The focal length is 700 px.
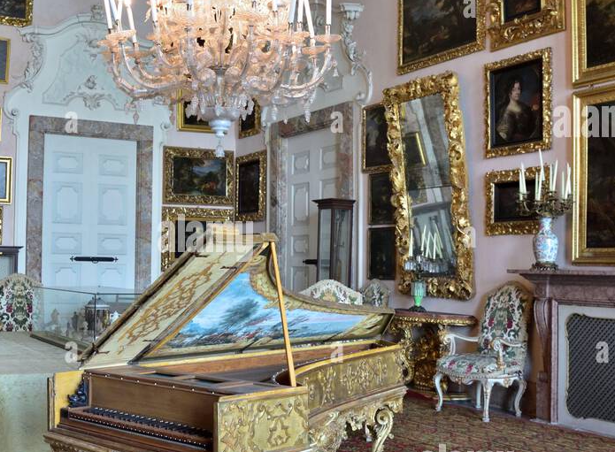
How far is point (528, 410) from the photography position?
6.43m

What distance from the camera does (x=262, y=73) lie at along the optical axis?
5600 mm

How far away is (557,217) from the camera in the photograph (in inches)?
253

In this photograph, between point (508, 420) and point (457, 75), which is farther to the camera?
point (457, 75)

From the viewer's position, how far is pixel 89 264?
974 cm

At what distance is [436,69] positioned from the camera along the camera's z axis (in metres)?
7.75

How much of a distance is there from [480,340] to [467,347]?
515mm

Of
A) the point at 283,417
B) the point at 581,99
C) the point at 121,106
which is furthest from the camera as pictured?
the point at 121,106

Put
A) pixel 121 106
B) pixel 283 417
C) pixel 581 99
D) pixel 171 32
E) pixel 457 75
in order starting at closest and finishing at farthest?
pixel 283 417 < pixel 171 32 < pixel 581 99 < pixel 457 75 < pixel 121 106

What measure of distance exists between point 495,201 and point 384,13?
9.23ft

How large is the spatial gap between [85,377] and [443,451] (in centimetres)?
311

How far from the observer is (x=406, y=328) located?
7.30 m

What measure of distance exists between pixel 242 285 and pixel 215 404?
0.55 m

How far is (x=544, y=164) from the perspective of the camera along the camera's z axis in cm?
657

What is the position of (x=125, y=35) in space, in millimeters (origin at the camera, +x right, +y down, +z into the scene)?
(-1392, -1443, 5318)

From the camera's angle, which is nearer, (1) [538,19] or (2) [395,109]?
(1) [538,19]

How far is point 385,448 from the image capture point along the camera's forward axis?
4.97 meters

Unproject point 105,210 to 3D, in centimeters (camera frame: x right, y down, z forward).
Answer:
(-294, -24, 998)

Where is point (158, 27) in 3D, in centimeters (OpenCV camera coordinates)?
(-115, -152, 542)

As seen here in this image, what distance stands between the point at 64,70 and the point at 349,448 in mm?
7083

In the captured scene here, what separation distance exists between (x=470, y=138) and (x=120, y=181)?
5154 millimetres

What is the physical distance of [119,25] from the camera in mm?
5350

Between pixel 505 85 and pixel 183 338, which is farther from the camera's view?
pixel 505 85
